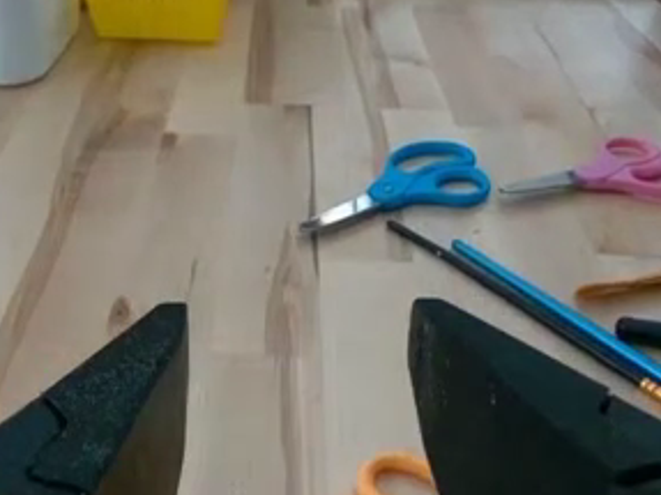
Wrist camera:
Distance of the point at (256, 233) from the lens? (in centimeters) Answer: Roughly 36.4 centimeters from the viewpoint.
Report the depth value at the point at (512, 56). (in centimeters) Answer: Looks like 56.5 centimeters.
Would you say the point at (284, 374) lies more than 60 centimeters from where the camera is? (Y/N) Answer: N
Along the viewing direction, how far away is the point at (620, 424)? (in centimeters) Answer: About 7.3 centimeters.
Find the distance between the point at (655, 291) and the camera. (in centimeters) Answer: The point at (655, 291) sits about 35.6 centimeters away.
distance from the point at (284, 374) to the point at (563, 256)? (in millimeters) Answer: Close to 157 millimeters.
